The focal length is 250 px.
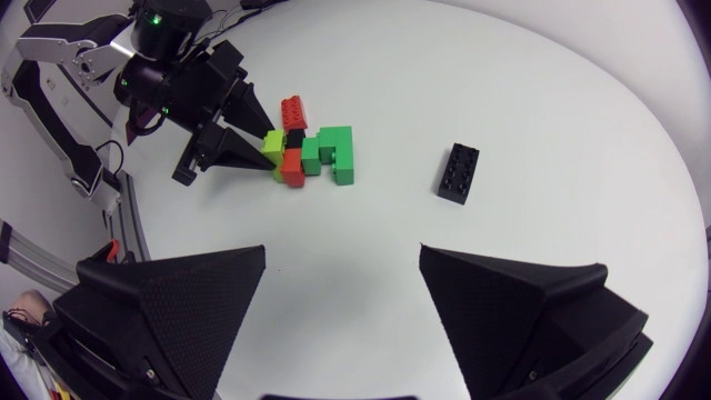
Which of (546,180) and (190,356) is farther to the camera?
(546,180)

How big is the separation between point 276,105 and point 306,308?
32.8cm

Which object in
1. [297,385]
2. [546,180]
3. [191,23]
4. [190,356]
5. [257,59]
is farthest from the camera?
[257,59]

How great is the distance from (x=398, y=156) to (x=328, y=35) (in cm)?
40.0

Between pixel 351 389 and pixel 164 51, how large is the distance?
0.364m

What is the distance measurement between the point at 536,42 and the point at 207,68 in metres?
0.601

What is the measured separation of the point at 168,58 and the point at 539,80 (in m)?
0.522

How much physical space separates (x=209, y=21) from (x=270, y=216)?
1.503 m

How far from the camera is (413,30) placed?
0.450m

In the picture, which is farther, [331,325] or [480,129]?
[480,129]

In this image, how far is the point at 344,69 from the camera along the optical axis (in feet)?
1.367

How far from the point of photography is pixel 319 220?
0.907ft

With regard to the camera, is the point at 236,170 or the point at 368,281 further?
the point at 236,170

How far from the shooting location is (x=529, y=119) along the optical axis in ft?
0.906

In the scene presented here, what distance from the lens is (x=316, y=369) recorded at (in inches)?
7.67

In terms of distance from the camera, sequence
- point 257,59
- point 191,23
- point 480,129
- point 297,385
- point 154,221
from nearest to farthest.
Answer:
point 191,23, point 297,385, point 480,129, point 154,221, point 257,59

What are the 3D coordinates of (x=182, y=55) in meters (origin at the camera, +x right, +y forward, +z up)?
(-0.162, 0.187, 0.131)

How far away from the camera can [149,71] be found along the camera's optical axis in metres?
0.174

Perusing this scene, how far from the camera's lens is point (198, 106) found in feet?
0.648

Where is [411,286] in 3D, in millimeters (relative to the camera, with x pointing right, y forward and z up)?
(61, 219, -92)

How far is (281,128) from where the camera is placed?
14.67 inches

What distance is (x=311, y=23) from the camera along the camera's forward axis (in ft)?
1.908

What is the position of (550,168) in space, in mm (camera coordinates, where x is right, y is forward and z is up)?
(251, 235, 23)
